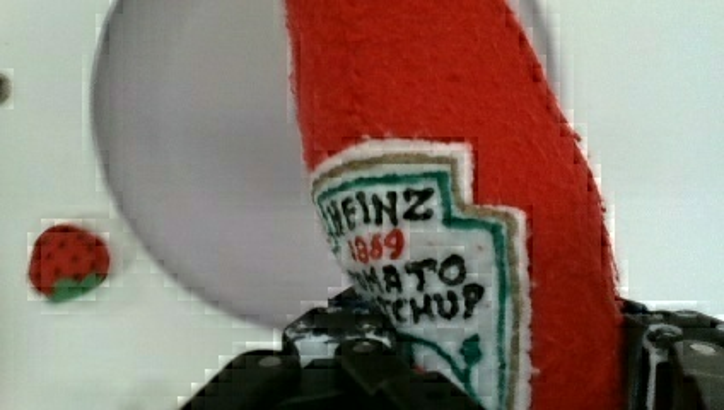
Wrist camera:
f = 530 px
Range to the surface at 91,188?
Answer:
Estimated at 12.8in.
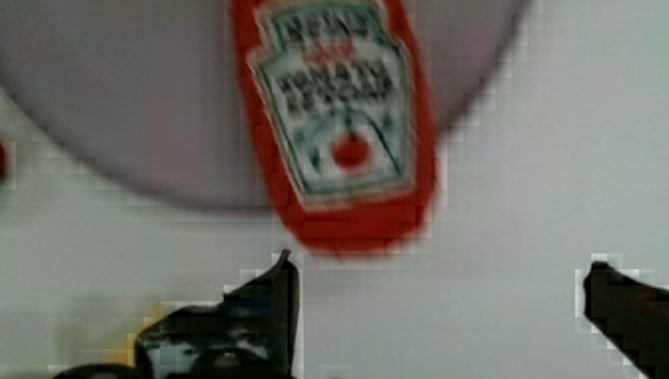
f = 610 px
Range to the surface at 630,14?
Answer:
Estimated at 11.2in.
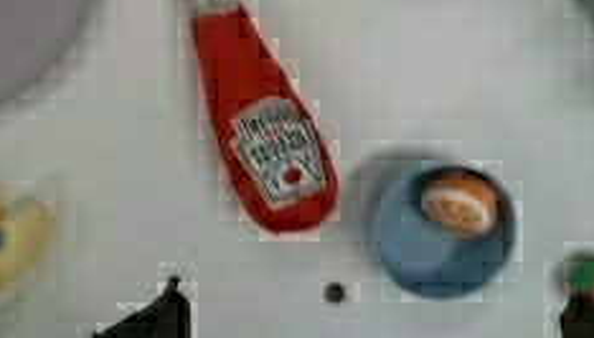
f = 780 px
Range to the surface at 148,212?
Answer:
Estimated at 20.6in.
